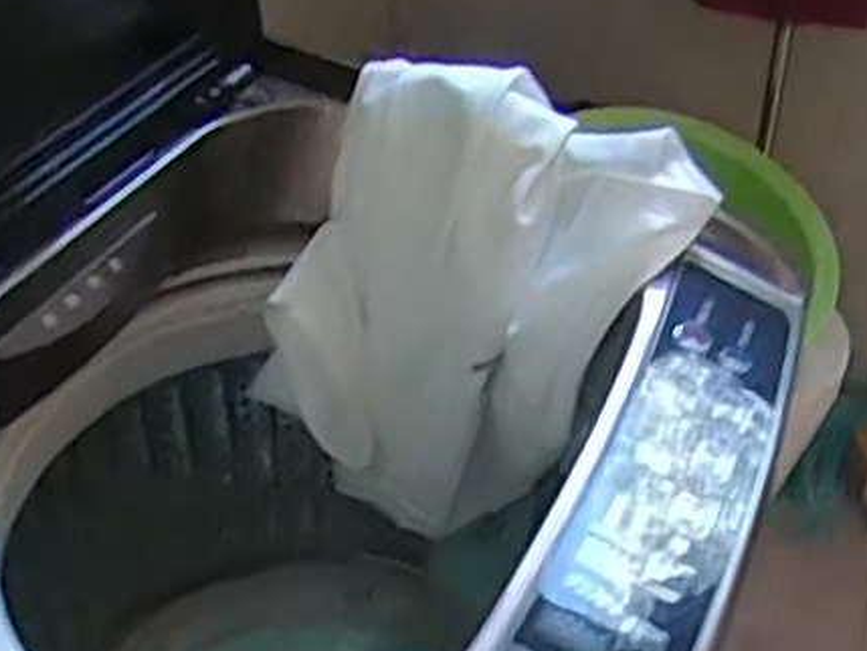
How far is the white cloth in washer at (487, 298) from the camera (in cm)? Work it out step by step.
Edge pixels: (529, 72), (350, 496)
Physical size ≈ 34.4 cm
Apparent size = sqrt((529 - 350)^2 + (496 - 72)^2) = 460 px
Focal length ≈ 1170 px
Depth = focal length * physical size / apparent size = 1170 * 34.4 / 460 = 87.5 cm
